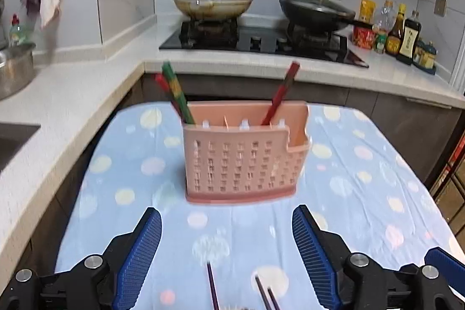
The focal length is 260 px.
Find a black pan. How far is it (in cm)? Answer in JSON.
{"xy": [314, 14], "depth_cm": 82.9}
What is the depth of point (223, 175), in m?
0.371
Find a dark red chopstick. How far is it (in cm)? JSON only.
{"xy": [293, 69], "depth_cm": 35.1}
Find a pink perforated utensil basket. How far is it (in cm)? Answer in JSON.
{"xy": [232, 163], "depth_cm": 35.4}
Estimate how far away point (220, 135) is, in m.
0.322
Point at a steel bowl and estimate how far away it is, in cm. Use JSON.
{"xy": [11, 71], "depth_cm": 53.1}
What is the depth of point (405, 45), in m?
0.933
